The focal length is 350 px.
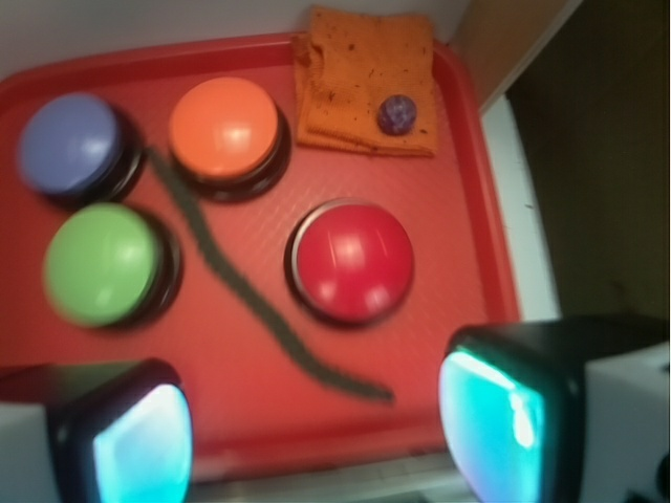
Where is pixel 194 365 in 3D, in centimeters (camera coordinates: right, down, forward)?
(-8.1, 7.1, 22.4)

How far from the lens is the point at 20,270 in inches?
9.09

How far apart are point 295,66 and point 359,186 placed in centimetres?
10.7

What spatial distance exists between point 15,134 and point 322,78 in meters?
0.244

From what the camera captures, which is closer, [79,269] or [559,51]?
[79,269]

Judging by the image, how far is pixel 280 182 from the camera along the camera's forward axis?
9.79 inches

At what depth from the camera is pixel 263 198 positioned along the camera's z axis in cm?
24.6

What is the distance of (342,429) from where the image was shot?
21.9 cm

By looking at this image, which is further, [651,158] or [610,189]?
[610,189]

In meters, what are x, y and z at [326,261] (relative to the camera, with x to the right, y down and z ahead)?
(0.005, 0.003, 0.212)

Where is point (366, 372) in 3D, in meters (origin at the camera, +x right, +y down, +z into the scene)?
(0.031, 0.076, 0.227)

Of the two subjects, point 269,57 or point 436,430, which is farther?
point 269,57

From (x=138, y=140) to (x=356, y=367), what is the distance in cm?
22.2

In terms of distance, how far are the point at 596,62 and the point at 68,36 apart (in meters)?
0.379

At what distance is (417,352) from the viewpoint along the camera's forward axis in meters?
0.231

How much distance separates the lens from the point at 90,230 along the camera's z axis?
0.207m

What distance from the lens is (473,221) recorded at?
247 mm

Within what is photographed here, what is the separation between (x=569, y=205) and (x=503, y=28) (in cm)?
13.8

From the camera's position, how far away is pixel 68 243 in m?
0.204

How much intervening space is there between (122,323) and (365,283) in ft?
0.519

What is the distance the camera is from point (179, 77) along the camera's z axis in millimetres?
263
